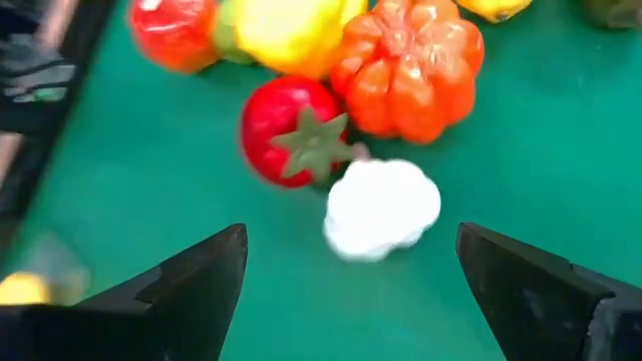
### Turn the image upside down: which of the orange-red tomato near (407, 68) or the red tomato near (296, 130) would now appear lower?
The orange-red tomato

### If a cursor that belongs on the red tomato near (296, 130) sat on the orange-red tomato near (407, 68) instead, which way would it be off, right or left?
Right

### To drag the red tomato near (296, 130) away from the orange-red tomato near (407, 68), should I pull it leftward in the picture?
Yes

